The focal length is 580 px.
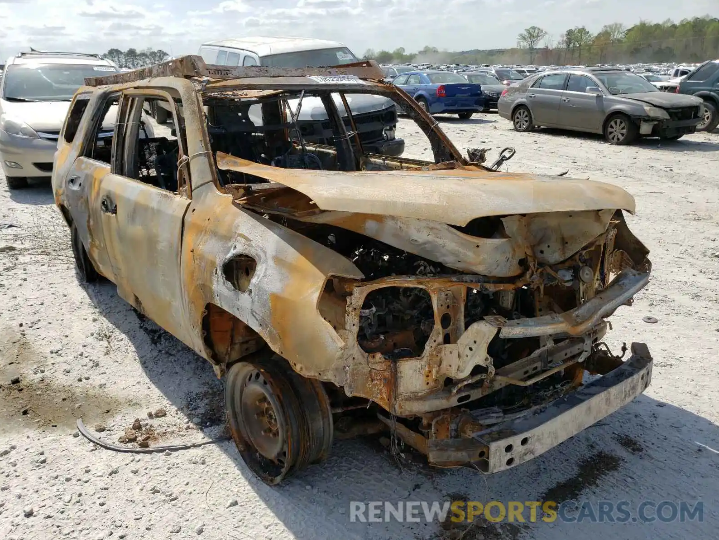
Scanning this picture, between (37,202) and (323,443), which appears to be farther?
(37,202)

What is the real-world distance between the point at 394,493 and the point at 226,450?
3.13 ft

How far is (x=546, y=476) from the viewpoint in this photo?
9.59 feet

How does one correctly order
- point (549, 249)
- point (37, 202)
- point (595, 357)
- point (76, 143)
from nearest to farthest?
point (549, 249)
point (595, 357)
point (76, 143)
point (37, 202)

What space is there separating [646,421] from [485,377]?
153 cm

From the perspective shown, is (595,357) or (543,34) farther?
(543,34)

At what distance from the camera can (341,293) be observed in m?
2.38

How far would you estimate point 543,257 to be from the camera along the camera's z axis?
8.46ft

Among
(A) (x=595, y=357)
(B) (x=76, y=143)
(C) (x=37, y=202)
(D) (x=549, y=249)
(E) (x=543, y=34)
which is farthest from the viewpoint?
(E) (x=543, y=34)

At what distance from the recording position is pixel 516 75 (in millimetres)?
24692

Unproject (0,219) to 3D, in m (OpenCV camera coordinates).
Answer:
(-4.56, -0.64, 7.43)

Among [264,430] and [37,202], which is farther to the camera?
[37,202]

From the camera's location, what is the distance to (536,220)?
255cm

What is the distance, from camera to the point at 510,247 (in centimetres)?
244

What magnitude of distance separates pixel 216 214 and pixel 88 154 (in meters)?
2.43

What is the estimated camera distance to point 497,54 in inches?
3113

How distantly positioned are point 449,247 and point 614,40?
7089 cm

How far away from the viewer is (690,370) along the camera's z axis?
12.5ft

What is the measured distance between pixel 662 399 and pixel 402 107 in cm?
262

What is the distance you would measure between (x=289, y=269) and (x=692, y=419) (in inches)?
99.7

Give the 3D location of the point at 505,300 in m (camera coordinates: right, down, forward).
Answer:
(0.65, 0.14, 2.62)

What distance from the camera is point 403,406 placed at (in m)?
2.33

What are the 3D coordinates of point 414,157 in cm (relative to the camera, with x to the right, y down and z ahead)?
(103, -211, 1099)
